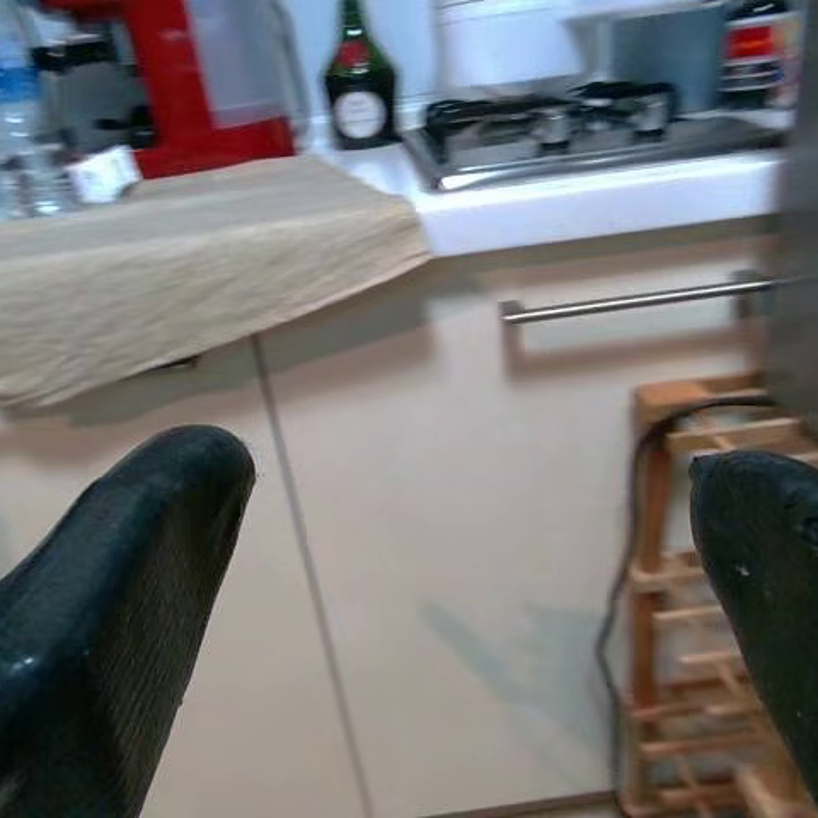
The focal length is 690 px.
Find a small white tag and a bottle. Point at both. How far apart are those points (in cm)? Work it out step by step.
Small white tag: at (103, 174), depth ≈ 72.2 cm
Bottle: at (360, 77), depth ≈ 84.4 cm
Difference in the image plane ≈ 30.8 cm
Depth difference = 84.4 - 72.2 = 12.2 cm
Distance = sqrt(difference in the image plane^2 + depth difference^2) = sqrt(30.8^2 + 12.2^2) = 33.1 cm
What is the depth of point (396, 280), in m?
0.500
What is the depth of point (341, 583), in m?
0.619
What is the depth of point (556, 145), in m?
0.542
